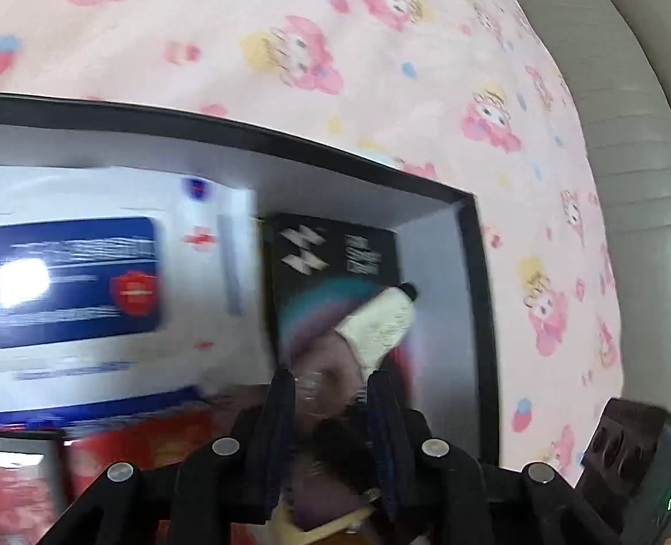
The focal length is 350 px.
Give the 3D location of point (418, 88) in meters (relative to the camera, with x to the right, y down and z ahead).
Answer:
(0.083, -0.185, 0.313)

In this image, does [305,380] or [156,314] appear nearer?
[156,314]

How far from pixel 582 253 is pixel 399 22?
1.224 ft

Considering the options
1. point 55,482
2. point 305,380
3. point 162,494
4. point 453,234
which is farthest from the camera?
point 453,234

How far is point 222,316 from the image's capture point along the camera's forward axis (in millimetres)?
138

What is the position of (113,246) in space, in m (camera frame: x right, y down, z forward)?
(-0.082, -0.011, 0.112)

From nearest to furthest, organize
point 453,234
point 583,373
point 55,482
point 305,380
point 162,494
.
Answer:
point 162,494 < point 55,482 < point 305,380 < point 453,234 < point 583,373

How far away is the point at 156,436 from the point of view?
0.416 feet

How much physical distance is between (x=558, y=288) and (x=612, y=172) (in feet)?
1.111

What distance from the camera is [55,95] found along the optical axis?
140mm

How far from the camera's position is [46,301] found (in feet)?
0.308

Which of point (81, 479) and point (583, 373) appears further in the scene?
point (583, 373)

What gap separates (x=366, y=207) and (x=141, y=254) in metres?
0.127

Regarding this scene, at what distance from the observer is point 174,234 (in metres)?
0.128

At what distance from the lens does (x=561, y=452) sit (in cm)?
29.5

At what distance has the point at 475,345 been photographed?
0.199 meters

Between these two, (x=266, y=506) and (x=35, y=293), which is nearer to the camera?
(x=266, y=506)

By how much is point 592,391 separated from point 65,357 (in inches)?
19.93

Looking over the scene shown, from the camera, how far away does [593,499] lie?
0.314 ft

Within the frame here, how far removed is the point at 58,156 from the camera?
95 mm

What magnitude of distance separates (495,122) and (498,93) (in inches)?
2.20

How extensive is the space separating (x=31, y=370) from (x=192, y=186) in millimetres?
99

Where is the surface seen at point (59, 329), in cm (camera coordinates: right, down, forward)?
(-9.8, 1.9, 9.6)
